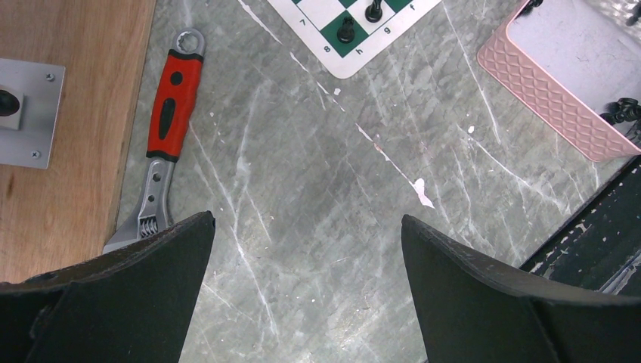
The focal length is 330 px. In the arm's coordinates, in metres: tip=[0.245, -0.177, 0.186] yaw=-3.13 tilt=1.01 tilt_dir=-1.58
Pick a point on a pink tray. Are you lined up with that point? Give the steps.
Pink tray: pixel (575, 121)
Going straight down, the gripper lands at: (308, 222)
Gap right in the picture ≈ 0.252 m
Gap up in the picture ≈ 0.097 m
Picture right, in the arm's axes = (cos(yaw), sin(yaw)) = (cos(-3.13), sin(-3.13)) = (-1.000, -0.012)
Picture up, in the arm's axes = (-sin(yaw), cos(yaw)) = (0.012, -1.000)
Move = gap right * picture right + gap up * picture up = 0.252 * (-1.000, -0.012) + 0.097 * (0.012, -1.000) = (-0.251, -0.100) m
Goal = tip + move = (0.245, -0.177) + (-0.251, -0.100) = (-0.006, -0.277) m
Length of the move = sqrt((-0.251)^2 + (-0.100)^2) = 0.270 m
Lined up (within 0.02 m)? 0.270 >= 0.02, so no
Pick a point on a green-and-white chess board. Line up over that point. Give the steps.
Green-and-white chess board: pixel (314, 17)
Going straight down, the gripper lands at: (308, 222)
Gap right in the picture ≈ 0.003 m
Gap up in the picture ≈ 0.210 m
Picture right, in the arm's axes = (cos(yaw), sin(yaw)) = (cos(-3.13), sin(-3.13)) = (-1.000, -0.012)
Picture up, in the arm's axes = (-sin(yaw), cos(yaw)) = (0.012, -1.000)
Move = gap right * picture right + gap up * picture up = 0.003 * (-1.000, -0.012) + 0.210 * (0.012, -1.000) = (0.000, -0.210) m
Goal = tip + move = (0.245, -0.177) + (0.000, -0.210) = (0.245, -0.387) m
Length of the move = sqrt(0.000^2 + (-0.210)^2) = 0.210 m
Lined up before moving (within 0.02 m)? 0.210 >= 0.02, so no
